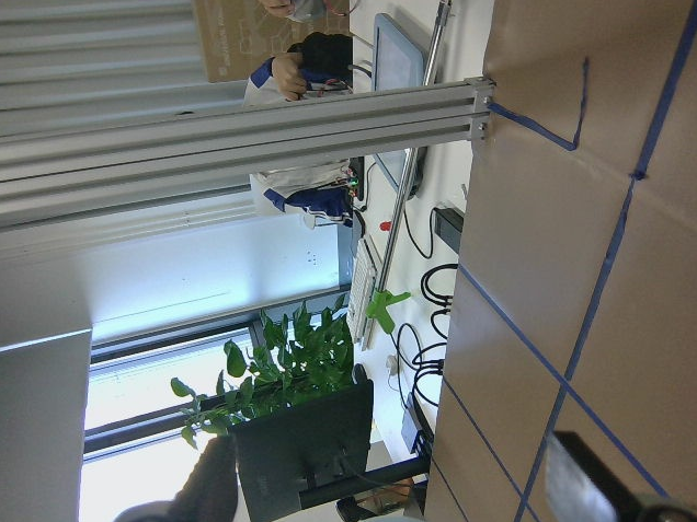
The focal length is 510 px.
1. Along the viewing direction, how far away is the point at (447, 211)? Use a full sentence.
The range from the camera to the point at (447, 211) is 869 mm.
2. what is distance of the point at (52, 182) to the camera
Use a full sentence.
From the viewpoint of this photo, the point at (52, 182) is 462 mm away.
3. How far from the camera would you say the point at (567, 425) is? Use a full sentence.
From the viewpoint of this photo, the point at (567, 425) is 571 mm away.
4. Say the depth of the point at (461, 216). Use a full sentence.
The point at (461, 216) sits 853 mm from the camera.
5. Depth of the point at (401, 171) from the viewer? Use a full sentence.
The point at (401, 171) appears at a camera distance of 980 mm.
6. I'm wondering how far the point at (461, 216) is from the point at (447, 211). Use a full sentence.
The direct distance between the point at (447, 211) and the point at (461, 216) works out to 28 mm.
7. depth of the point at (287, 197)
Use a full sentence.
The distance between the lens and the point at (287, 197) is 1666 mm.
